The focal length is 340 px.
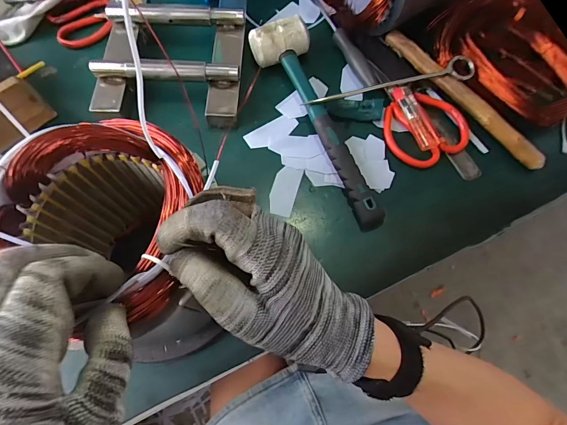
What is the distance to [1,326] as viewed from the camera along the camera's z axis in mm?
128

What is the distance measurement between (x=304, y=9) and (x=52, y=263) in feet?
1.581

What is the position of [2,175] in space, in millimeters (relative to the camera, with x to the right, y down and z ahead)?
(-176, -23, 212)

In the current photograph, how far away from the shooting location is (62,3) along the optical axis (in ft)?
1.558

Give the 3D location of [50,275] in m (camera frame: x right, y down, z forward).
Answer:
(-0.098, 0.027, 0.142)

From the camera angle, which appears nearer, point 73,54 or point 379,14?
point 379,14

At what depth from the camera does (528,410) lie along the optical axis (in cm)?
26.3

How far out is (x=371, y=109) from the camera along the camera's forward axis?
42.2cm

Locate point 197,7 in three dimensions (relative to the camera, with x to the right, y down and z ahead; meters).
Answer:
(-0.112, -0.268, 0.441)

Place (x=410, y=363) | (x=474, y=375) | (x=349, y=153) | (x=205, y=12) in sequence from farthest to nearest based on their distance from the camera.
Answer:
(x=205, y=12), (x=349, y=153), (x=474, y=375), (x=410, y=363)

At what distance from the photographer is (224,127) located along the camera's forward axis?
42.2cm

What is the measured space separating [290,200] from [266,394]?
284 mm

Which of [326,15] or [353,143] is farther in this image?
[326,15]

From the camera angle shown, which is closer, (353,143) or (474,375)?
(474,375)

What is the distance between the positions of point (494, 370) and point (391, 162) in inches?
9.26

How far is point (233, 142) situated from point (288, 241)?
0.842 ft

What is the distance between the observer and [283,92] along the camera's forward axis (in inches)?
17.36

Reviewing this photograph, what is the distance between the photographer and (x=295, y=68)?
42.5 cm

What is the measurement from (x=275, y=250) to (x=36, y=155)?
169mm

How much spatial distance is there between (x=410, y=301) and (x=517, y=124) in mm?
709

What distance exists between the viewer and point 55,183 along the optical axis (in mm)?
243

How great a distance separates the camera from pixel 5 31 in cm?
46.2

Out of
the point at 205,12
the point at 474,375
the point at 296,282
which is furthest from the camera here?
the point at 205,12
